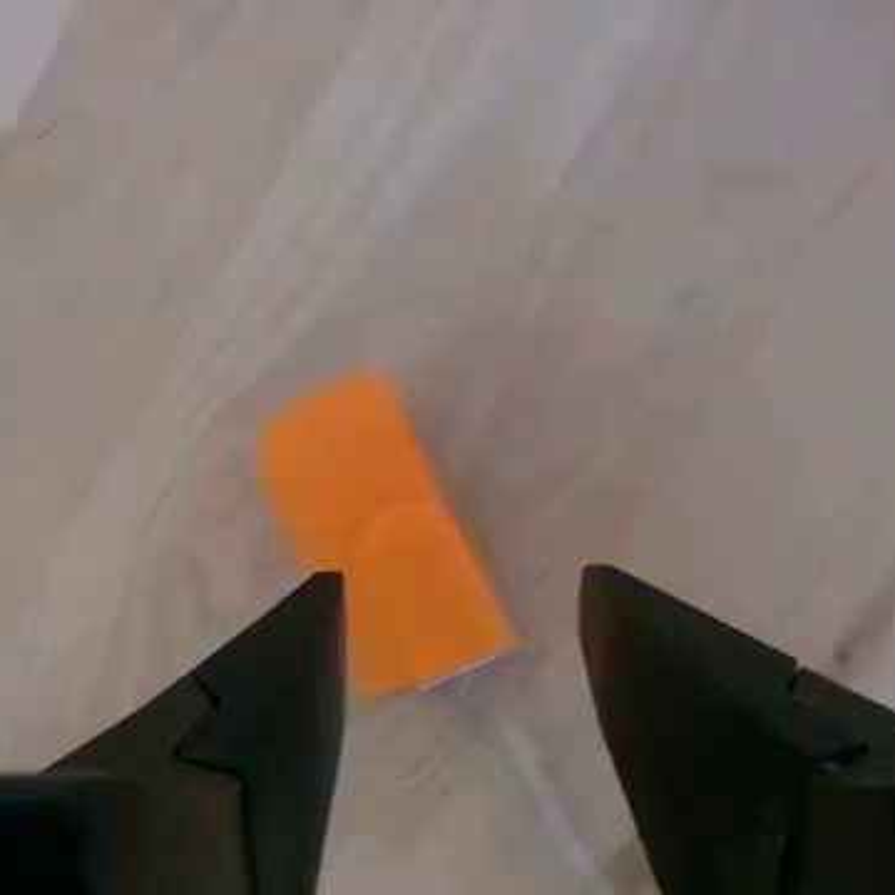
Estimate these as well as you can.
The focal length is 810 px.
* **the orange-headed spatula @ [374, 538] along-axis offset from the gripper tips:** 3.8 centimetres
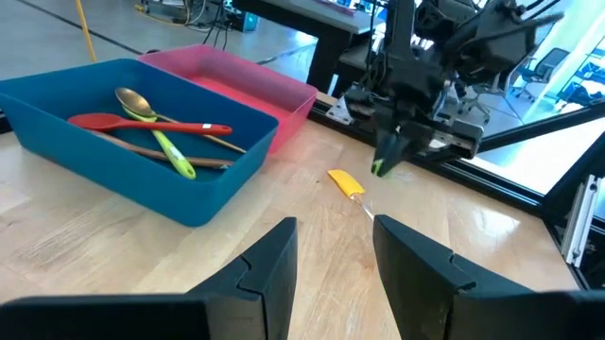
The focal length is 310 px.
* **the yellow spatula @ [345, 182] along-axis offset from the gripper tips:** 32.0 centimetres
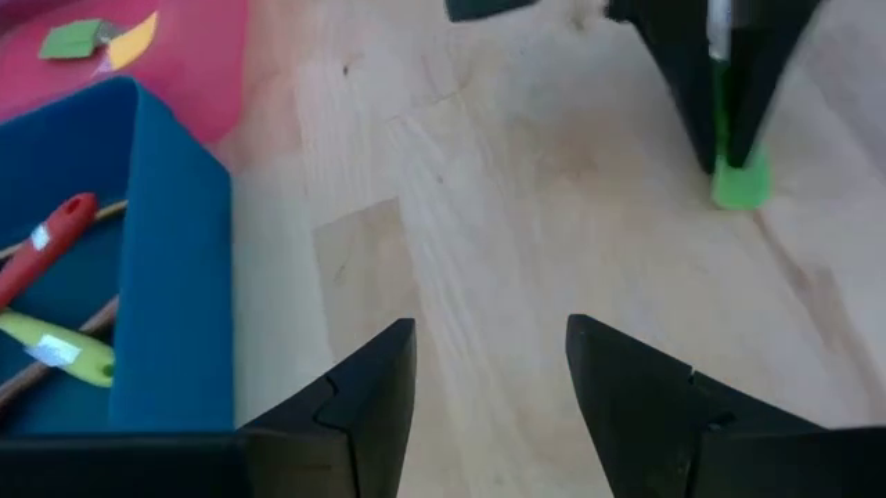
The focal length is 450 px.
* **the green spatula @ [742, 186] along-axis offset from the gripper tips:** 7.8 centimetres
